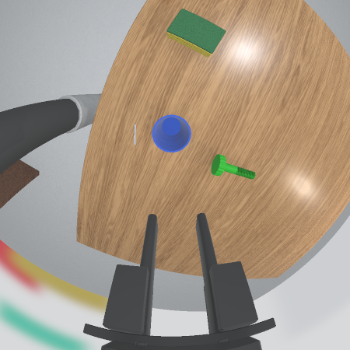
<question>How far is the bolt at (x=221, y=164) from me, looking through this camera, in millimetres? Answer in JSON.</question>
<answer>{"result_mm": 328}</answer>
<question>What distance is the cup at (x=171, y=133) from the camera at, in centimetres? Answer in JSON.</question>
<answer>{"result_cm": 33.6}</answer>
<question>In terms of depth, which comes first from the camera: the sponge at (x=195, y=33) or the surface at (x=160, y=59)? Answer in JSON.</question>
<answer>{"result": "sponge at (x=195, y=33)"}</answer>
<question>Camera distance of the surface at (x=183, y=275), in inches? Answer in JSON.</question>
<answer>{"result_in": 90.4}</answer>
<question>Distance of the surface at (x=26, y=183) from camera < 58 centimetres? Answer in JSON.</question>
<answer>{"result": false}</answer>
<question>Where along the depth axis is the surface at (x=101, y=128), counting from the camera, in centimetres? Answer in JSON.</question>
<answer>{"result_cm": 32.8}</answer>
